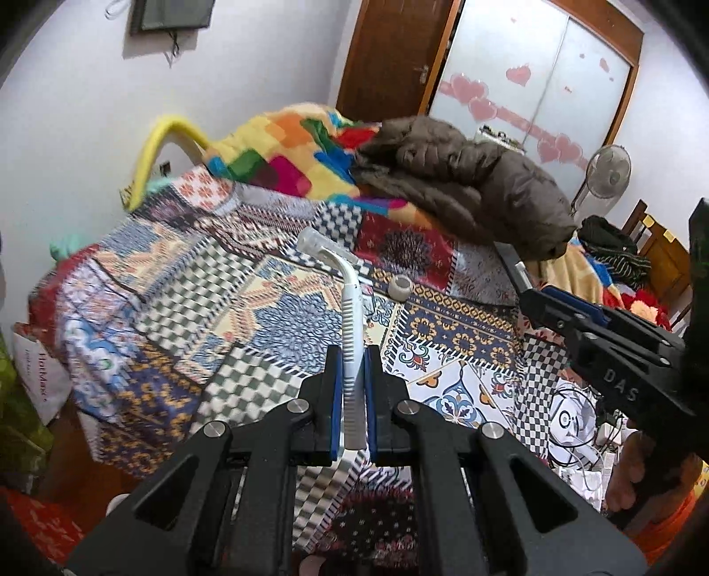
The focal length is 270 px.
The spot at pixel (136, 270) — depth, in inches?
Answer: 12.8 in
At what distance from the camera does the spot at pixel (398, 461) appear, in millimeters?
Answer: 66 mm
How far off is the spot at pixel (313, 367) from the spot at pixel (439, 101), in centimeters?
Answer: 205.6 cm
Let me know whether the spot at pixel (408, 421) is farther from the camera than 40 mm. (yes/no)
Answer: Yes
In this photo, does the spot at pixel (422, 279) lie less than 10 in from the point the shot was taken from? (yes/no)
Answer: No
